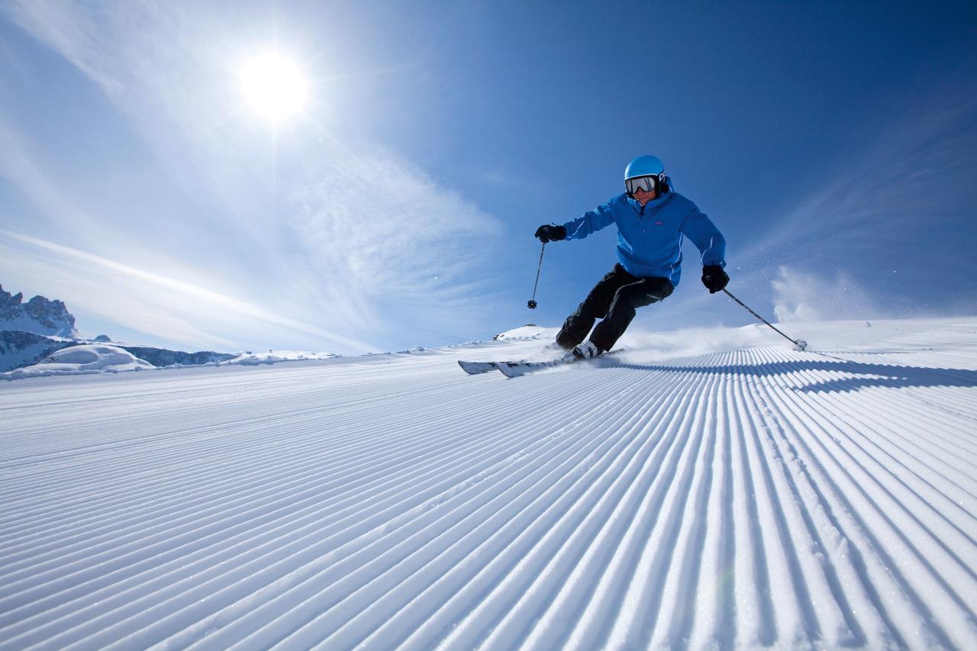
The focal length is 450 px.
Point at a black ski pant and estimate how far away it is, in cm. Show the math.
Pixel: (611, 308)
Opposite edges: (557, 343), (663, 278)
Apparent span = sqrt((663 - 557)^2 + (343 - 278)^2) = 124 px
Actual span ≈ 106.6 cm
Distance from the camera = focal length * actual span / apparent span = 450 * 106.6 / 124 = 386.9 cm
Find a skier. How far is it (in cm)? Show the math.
Pixel: (638, 255)
Opposite edges: (568, 357), (677, 192)
Apparent span = sqrt((677 - 568)^2 + (357 - 192)^2) = 198 px
Actual span ≈ 165.0 cm
Distance from the camera = focal length * actual span / apparent span = 450 * 165.0 / 198 = 375.0 cm
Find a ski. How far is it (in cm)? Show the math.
Pixel: (541, 365)
Opposite edges: (499, 371), (623, 351)
Apparent span = sqrt((623 - 499)^2 + (371 - 351)^2) = 126 px
Actual span ≈ 90.3 cm
Distance from the camera = focal length * actual span / apparent span = 450 * 90.3 / 126 = 322.5 cm
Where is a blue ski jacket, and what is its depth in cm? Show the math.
Pixel: (655, 233)
Opposite edges: (567, 222), (725, 246)
Apparent span = sqrt((725 - 567)^2 + (246 - 222)^2) = 160 px
Actual span ≈ 134.8 cm
Distance from the camera = focal length * actual span / apparent span = 450 * 134.8 / 160 = 379.1 cm
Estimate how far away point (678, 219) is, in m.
3.624
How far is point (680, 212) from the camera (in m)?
3.609
